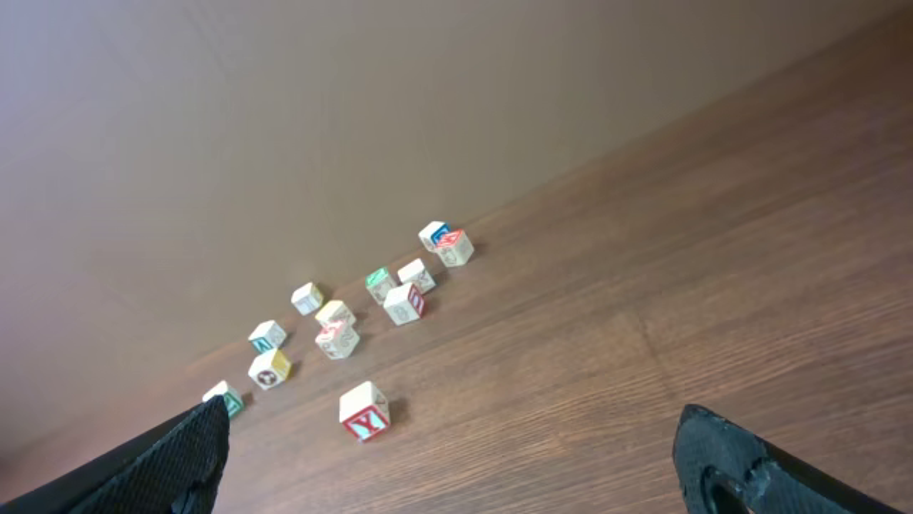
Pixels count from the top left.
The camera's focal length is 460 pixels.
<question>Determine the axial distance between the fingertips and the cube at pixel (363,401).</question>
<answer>About 21.8 cm</answer>
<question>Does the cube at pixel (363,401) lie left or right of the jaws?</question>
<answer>Left</answer>
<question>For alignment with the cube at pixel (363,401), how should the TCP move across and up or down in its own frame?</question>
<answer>Left: 7.3 cm / down: 19.0 cm</answer>
